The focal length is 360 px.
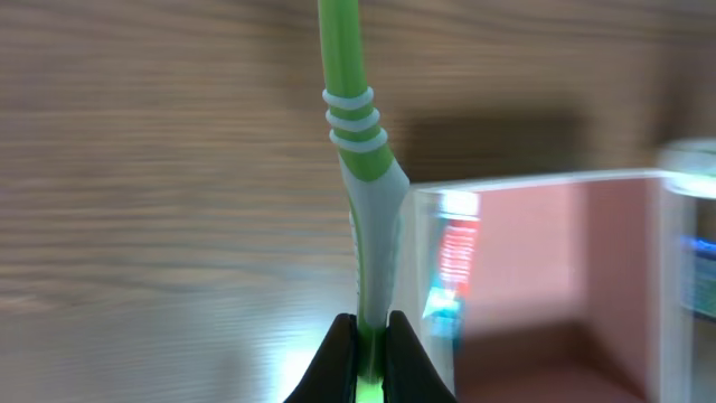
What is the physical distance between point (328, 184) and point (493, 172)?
152 mm

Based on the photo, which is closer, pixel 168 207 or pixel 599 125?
pixel 168 207

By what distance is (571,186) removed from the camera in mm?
342

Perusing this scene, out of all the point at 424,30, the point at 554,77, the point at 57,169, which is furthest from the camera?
the point at 554,77

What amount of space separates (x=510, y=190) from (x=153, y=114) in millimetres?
305

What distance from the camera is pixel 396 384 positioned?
0.213 feet

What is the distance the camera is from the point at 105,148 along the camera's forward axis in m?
0.265

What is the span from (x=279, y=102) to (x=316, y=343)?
0.202m

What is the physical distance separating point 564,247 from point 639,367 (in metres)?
0.112

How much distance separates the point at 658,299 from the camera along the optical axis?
268 millimetres

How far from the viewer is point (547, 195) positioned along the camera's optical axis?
1.124 feet

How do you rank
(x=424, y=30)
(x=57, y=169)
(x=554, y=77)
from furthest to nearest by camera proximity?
1. (x=554, y=77)
2. (x=424, y=30)
3. (x=57, y=169)

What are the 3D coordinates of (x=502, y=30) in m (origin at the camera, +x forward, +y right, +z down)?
(0.326, 0.128, -0.155)

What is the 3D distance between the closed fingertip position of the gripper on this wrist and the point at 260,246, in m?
0.214

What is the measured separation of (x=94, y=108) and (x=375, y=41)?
220 mm

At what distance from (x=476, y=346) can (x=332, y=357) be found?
0.306 meters

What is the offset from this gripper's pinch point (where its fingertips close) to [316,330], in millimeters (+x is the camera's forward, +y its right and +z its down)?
(213, -37, 75)

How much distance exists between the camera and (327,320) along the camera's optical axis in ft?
1.016

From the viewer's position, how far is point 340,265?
0.308 m

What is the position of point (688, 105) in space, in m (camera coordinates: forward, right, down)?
(0.374, 0.342, -0.101)

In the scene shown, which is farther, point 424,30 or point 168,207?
point 424,30

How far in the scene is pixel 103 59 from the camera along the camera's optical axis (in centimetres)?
26.1

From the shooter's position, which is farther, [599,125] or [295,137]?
[599,125]

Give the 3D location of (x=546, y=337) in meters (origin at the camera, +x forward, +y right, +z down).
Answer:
(0.353, 0.182, 0.132)

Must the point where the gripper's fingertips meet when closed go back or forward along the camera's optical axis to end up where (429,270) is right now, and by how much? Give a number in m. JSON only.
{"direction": "forward", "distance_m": 0.207}

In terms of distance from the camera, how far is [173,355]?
28.5 centimetres

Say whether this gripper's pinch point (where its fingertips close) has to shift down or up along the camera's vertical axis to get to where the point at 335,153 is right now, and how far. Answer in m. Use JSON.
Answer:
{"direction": "up", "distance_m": 0.074}
